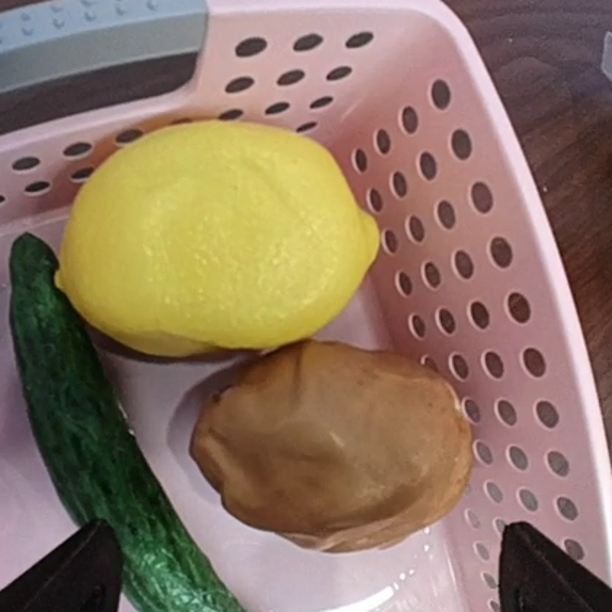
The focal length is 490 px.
**Question:** Suppose the lemon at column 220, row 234 slid a tiny bit right within the picture. Would its on-screen distance from the cucumber grow?
**Answer:** Yes

**Question:** To widen the gap between the cucumber and the lemon, which way in the picture should the cucumber be slid, left or right?
**Answer:** Left

**Question:** If a gradient fades the image to black at its top edge, which of the cucumber or the lemon would be dimmed more?
**Answer:** The lemon

**Question:** If pixel rows were numbered from the bottom of the photo upward, which of the cucumber or the lemon would sit on a lower-numbered row?
**Answer:** The cucumber

